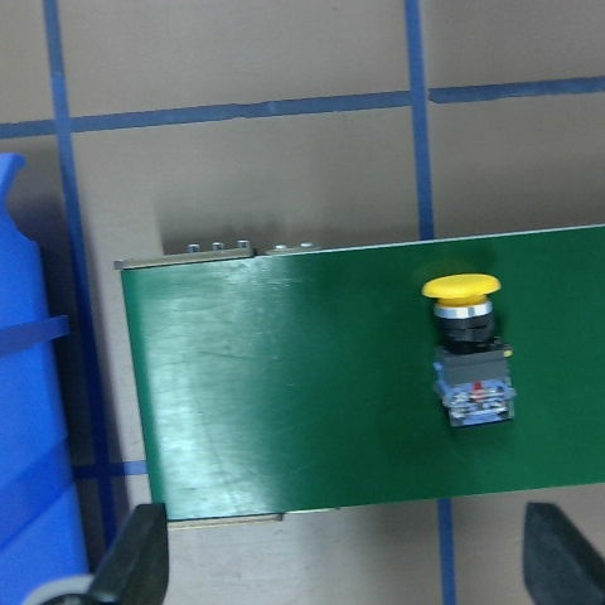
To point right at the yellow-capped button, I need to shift 7.4 cm right and 4.8 cm up.
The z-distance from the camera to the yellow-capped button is 31.8 cm.
